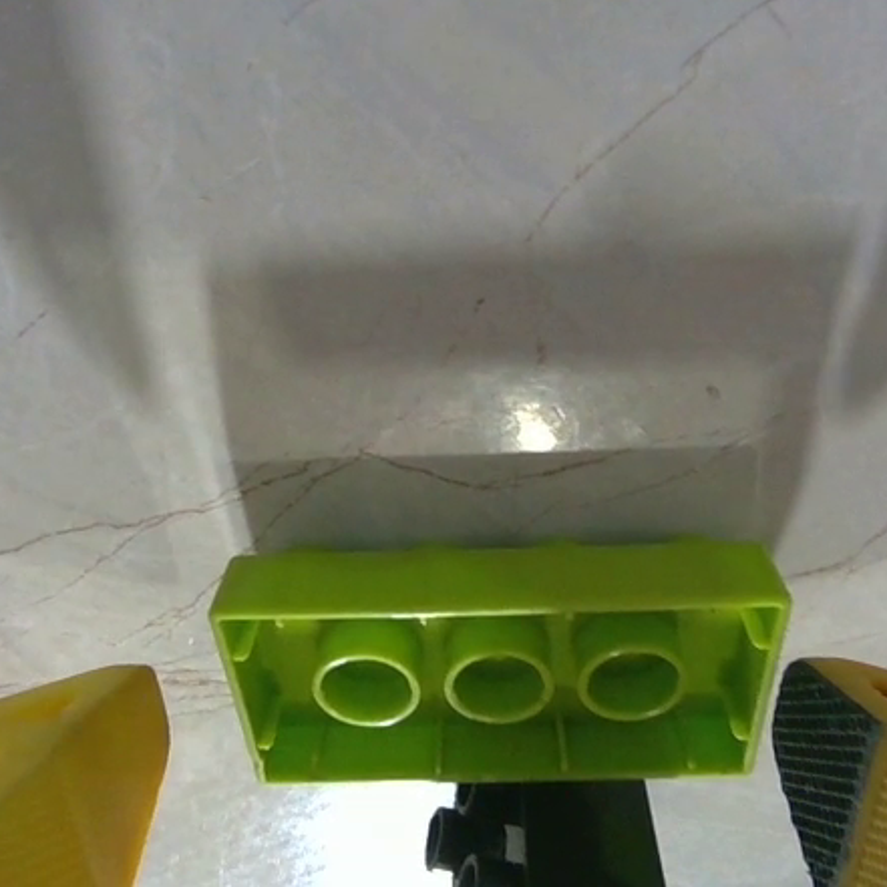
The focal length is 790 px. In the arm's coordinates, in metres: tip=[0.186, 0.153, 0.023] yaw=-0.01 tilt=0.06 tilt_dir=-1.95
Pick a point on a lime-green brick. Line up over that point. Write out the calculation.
Lime-green brick: pixel (499, 656)
Where the gripper would land: (472, 687)
Error right in the image ≈ 0.004 m
Error up in the image ≈ 0.002 m
Image right, in the arm's axes = (cos(yaw), sin(yaw)) = (cos(-0.01), sin(-0.01)) = (1.000, -0.010)
Image up, in the arm's axes = (-sin(yaw), cos(yaw)) = (0.010, 1.000)
Move = error right × image right + error up × image up = 0.004 × (1.000, -0.010) + 0.002 × (0.010, 1.000) = (0.004, 0.002) m
New position = tip + move = (0.186, 0.153) + (0.004, 0.002) = (0.190, 0.155) m
Length of the move = √(0.004² + 0.002²) = 0.004 m
Lined up already (within 0.02 m)? 0.004 < 0.02, so yes
